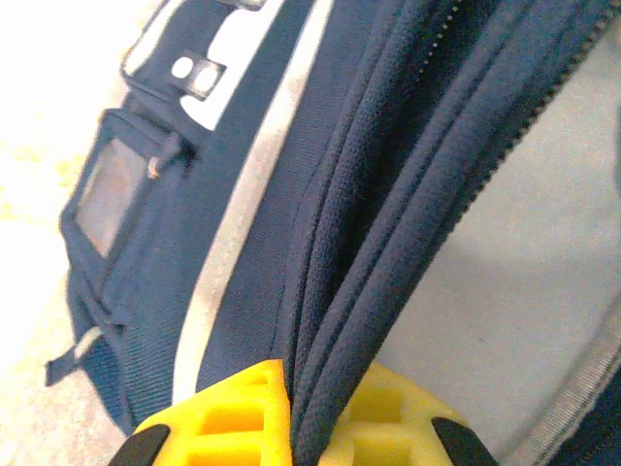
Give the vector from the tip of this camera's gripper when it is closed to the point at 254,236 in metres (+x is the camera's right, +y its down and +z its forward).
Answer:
(-0.024, -0.034, 0.080)

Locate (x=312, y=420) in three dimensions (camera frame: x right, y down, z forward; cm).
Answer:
(0.1, 3.0, 6.1)

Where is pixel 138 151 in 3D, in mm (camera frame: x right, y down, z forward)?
(-115, -56, 262)

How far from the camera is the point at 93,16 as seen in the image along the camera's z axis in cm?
36.3

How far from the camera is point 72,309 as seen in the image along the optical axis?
30.3 cm

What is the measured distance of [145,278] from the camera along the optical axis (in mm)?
220

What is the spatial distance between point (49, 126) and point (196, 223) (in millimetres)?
301

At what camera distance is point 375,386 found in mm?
73

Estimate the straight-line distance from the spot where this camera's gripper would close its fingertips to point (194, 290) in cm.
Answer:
10.9

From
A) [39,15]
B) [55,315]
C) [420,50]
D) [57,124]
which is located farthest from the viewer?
[55,315]

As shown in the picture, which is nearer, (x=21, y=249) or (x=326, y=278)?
(x=326, y=278)

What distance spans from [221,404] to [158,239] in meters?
0.169

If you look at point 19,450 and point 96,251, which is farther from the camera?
point 19,450

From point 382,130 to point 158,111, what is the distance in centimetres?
23.1

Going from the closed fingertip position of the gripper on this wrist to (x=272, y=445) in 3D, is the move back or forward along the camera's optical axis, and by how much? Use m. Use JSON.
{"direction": "back", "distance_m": 0.036}

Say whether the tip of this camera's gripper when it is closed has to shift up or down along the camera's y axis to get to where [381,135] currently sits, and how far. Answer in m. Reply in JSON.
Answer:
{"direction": "up", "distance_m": 0.052}

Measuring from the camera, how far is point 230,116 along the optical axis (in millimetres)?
208

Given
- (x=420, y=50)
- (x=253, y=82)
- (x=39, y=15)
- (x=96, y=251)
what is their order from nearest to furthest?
1. (x=420, y=50)
2. (x=253, y=82)
3. (x=96, y=251)
4. (x=39, y=15)

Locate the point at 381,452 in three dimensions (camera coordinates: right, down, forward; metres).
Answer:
(0.012, 0.034, 0.059)

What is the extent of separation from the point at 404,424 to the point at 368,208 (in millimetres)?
37

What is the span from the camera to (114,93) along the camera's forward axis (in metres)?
0.407

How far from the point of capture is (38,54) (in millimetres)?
355

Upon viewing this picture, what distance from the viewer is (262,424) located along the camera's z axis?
2.77 inches

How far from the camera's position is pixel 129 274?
0.236 metres

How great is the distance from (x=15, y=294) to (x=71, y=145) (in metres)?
0.204

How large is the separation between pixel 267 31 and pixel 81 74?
273 millimetres
